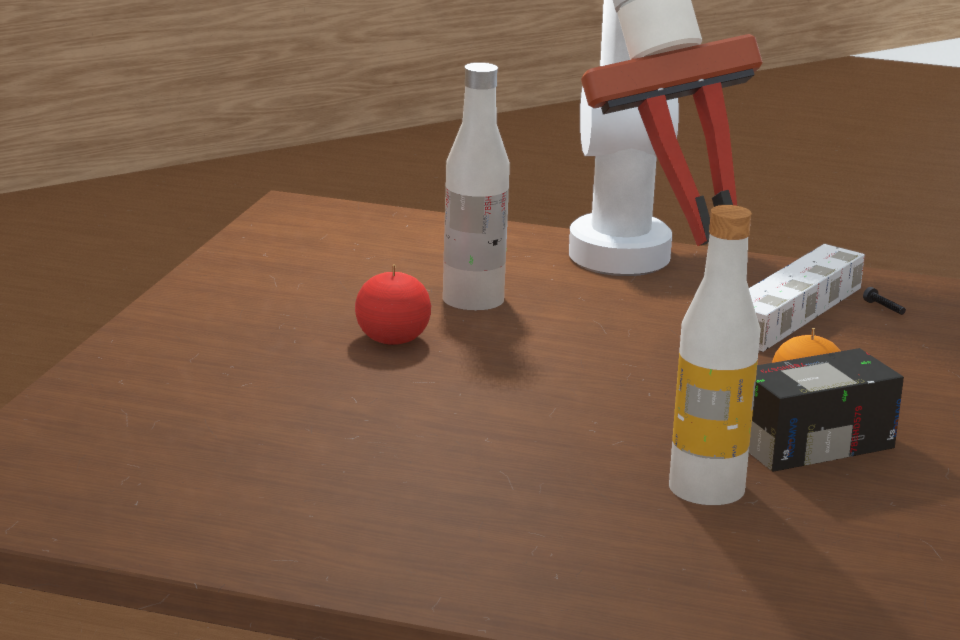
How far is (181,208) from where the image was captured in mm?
4671

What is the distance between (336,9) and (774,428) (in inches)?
145.50

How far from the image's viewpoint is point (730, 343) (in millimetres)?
1454

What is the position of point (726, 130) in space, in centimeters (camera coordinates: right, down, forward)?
(19.2, -14.8, 151.1)

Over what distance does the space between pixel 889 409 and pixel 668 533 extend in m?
0.25

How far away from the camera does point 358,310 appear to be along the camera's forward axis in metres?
1.75

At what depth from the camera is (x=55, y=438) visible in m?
1.57

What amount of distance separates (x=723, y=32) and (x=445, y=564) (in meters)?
4.65

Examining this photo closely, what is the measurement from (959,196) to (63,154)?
2259 mm

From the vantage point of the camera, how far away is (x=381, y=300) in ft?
5.70

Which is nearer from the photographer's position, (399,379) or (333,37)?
(399,379)

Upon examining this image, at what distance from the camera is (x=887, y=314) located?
1.88 m

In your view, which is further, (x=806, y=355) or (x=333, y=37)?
(x=333, y=37)

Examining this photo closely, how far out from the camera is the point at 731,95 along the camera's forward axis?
5739 mm

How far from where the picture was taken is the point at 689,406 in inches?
58.42

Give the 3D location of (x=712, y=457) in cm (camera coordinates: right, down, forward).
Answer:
(17.9, 10.6, 149.0)

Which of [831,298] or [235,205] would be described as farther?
[235,205]
